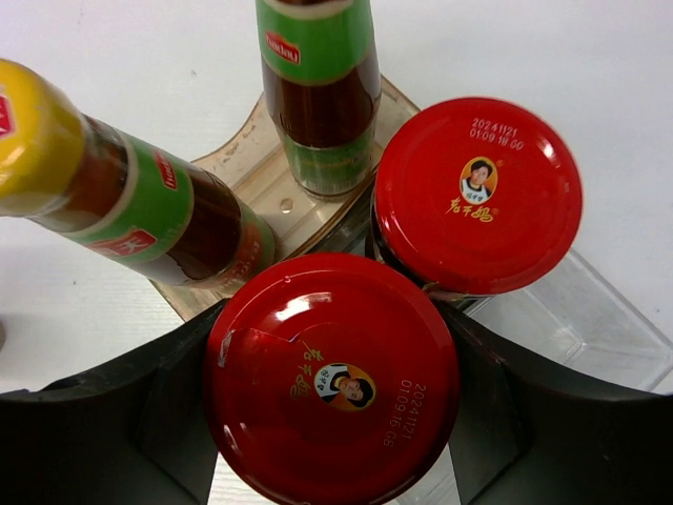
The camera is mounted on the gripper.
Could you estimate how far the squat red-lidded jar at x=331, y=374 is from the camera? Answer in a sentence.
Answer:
The squat red-lidded jar at x=331, y=374 sits 9.8 centimetres from the camera.
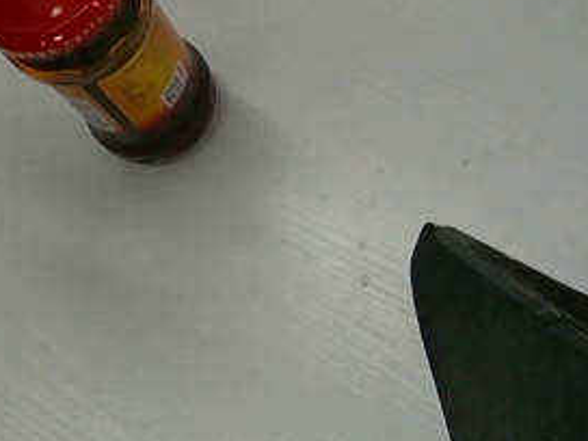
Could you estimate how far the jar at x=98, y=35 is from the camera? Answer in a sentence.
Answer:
The jar at x=98, y=35 sits 29.7 centimetres from the camera.
